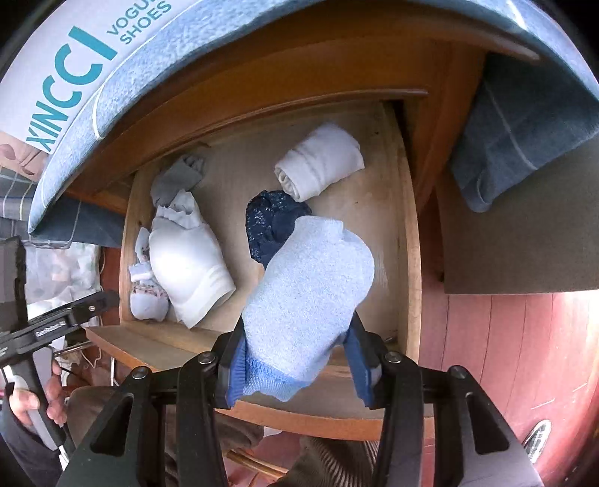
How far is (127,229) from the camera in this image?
270 mm

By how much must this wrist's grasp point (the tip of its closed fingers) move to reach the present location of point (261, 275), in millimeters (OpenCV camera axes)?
(-45, -12, 133)

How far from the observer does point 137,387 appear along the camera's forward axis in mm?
54

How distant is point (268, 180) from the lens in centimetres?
27.8

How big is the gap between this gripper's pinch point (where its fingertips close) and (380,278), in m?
0.12

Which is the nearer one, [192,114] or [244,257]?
[192,114]

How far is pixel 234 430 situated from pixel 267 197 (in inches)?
14.79

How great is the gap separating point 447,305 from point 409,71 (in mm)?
493

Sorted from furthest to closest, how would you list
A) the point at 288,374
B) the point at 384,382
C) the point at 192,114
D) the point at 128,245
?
the point at 128,245 > the point at 192,114 > the point at 288,374 > the point at 384,382

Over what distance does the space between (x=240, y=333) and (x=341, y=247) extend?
60 millimetres

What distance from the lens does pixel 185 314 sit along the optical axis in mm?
252

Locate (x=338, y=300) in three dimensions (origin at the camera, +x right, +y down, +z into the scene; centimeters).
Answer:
(1.7, 2.0, 9.8)

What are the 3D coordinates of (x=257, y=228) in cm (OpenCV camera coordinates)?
(-4.4, -2.7, 23.9)

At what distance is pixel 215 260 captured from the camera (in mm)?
237

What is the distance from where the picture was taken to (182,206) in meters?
0.26

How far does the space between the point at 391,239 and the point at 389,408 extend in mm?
193

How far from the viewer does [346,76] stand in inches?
3.59

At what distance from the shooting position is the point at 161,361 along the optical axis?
15.9 cm

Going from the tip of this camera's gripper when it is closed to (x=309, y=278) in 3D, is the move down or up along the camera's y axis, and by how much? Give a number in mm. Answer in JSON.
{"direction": "up", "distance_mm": 26}

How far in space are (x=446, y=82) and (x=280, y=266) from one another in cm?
13.4

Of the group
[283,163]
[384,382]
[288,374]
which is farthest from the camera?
[283,163]

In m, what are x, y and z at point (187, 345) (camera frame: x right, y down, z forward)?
(-0.116, 0.094, 0.204)

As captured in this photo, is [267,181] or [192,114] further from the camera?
[267,181]

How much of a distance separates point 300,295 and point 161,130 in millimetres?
145

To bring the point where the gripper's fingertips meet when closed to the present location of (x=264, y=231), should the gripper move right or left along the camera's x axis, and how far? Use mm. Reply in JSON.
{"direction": "left", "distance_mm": 36}

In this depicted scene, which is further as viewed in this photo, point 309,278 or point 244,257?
point 244,257

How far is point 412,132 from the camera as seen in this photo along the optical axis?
155mm
